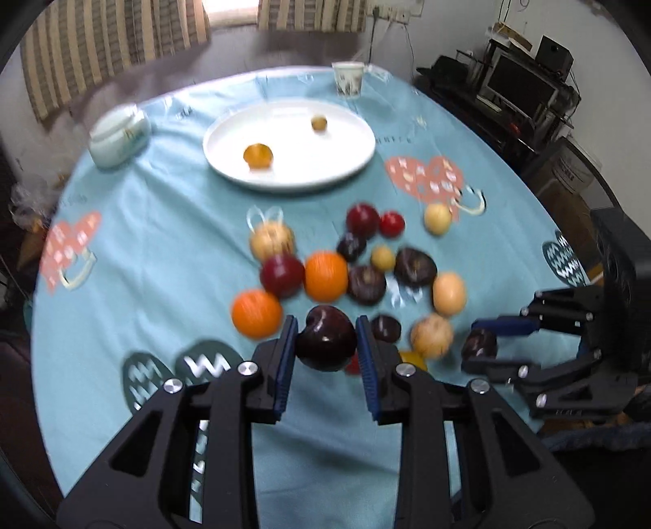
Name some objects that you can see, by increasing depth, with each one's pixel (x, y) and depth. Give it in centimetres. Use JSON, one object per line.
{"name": "orange fruit", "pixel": [257, 314], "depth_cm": 19.3}
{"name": "beige round fruit", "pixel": [431, 337], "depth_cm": 19.5}
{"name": "red cherry tomato", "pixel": [282, 276], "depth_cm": 20.8}
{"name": "orange fruit", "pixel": [326, 276], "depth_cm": 21.2}
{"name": "brown egg", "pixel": [449, 293], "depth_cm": 22.0}
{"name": "brown egg", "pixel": [269, 239], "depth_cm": 23.5}
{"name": "beige round fruit", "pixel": [383, 258], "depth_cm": 24.8}
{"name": "red cherry tomato", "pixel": [363, 220], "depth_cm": 25.7}
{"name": "red cherry tomato", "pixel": [392, 225], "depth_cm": 27.0}
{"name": "beige round fruit", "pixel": [438, 218], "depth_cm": 27.4}
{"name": "brown egg", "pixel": [258, 156], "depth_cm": 29.6}
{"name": "white plate", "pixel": [304, 158], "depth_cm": 34.0}
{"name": "beige round fruit", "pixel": [319, 123], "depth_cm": 36.9}
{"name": "white paper cup", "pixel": [348, 75], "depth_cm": 42.9}

